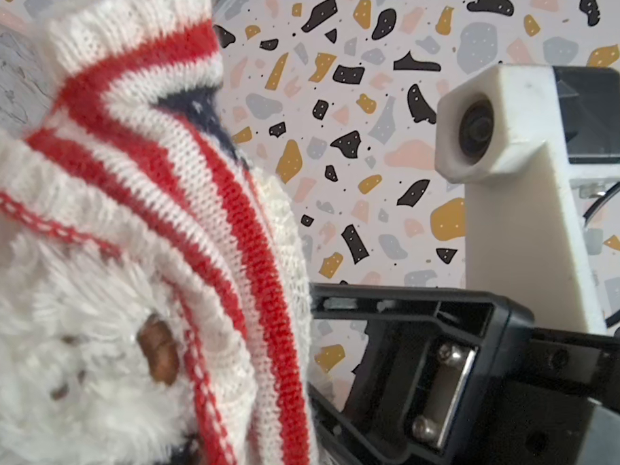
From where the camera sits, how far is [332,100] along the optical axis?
2.426ft

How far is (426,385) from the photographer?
14.3cm

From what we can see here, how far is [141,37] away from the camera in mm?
90

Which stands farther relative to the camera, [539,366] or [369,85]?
[369,85]

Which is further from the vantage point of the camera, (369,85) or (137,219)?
(369,85)

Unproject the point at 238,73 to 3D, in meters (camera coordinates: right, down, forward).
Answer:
(-0.125, -0.240, 0.772)

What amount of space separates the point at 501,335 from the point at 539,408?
0.020 m

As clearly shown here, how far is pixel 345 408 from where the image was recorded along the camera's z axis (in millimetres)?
162

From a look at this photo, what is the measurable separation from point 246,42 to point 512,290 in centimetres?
69.5

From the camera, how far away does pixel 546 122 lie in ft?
0.535

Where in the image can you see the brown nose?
(162,355)

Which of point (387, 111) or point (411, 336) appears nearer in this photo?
point (411, 336)

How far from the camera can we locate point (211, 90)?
104 millimetres

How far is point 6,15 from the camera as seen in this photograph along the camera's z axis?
561 mm

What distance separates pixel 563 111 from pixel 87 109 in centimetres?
14.5

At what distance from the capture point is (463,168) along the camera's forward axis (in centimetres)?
17.6

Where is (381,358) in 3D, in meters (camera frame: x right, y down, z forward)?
(0.023, 0.041, 0.161)

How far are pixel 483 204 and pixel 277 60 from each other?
2.088ft
